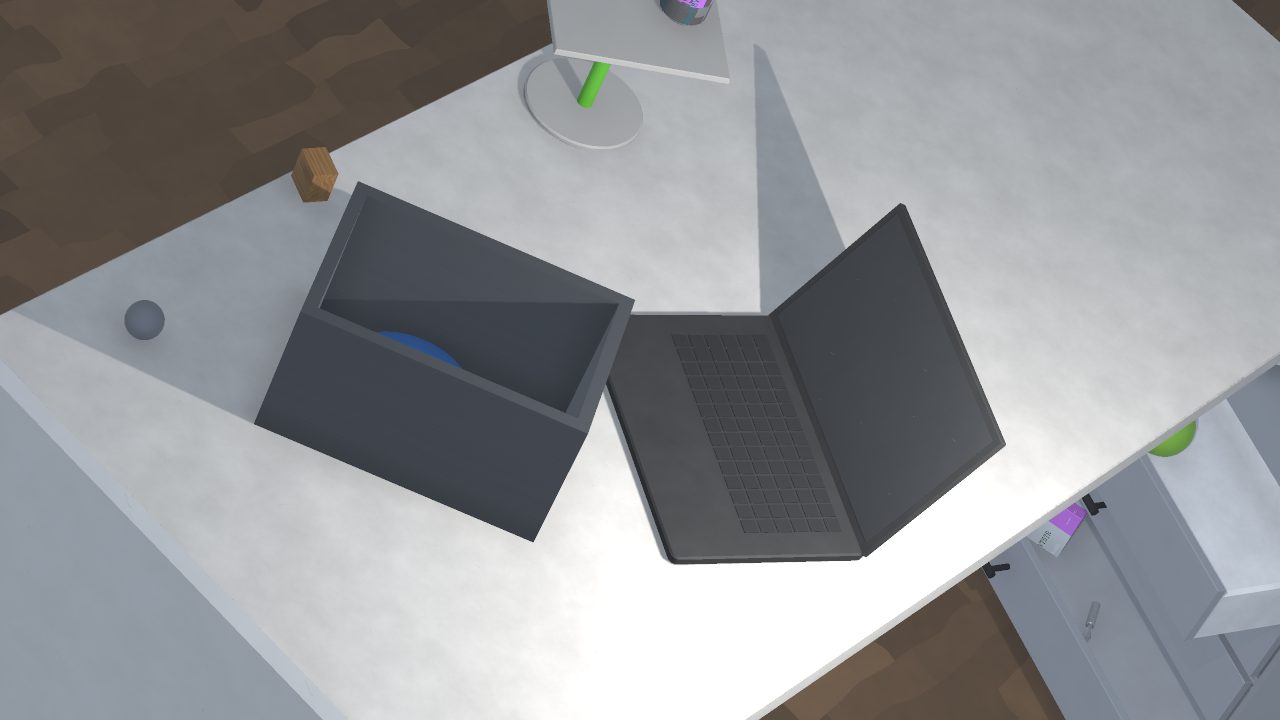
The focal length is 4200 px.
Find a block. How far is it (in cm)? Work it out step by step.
Location: (314, 174)
Edge pixels: (312, 148), (316, 201)
Apparent span = sqrt((316 - 312)^2 + (201 - 148)^2) = 53 px
Real span ≈ 5.5 cm
Depth = focal length * real span / apparent span = 4200 * 5.5 / 53 = 435.8 cm
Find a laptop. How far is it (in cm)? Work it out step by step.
Location: (805, 412)
Edge pixels: (640, 481), (964, 346)
Apparent span = sqrt((964 - 640)^2 + (481 - 346)^2) = 351 px
Real span ≈ 35.7 cm
Depth = focal length * real span / apparent span = 4200 * 35.7 / 351 = 427.2 cm
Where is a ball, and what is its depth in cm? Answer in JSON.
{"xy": [144, 320], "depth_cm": 413.8}
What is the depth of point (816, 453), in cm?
436.1
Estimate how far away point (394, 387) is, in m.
4.064
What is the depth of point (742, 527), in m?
4.255
